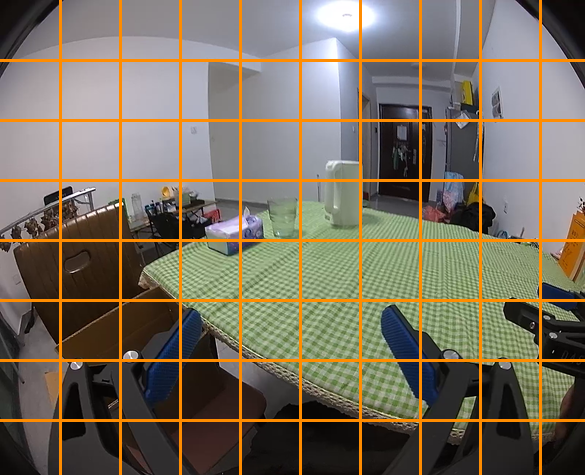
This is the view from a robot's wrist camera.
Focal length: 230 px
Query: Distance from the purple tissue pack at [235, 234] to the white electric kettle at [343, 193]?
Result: Approximately 0.4 metres.
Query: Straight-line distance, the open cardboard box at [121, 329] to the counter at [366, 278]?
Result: Approximately 0.5 metres.
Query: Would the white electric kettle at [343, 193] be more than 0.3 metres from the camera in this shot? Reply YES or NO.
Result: YES.
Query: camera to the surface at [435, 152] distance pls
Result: Approximately 3.7 metres.
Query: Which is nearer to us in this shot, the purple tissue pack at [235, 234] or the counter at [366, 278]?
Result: The counter.
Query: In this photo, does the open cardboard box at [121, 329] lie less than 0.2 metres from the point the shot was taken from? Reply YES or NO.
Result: NO.
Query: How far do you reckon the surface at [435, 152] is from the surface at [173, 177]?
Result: Approximately 4.8 metres.
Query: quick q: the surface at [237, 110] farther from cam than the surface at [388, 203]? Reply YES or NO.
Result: NO.
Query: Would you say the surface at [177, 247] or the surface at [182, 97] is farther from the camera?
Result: The surface at [182, 97].
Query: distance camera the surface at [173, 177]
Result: Approximately 2.3 metres.
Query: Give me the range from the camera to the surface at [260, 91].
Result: Approximately 3.0 metres.
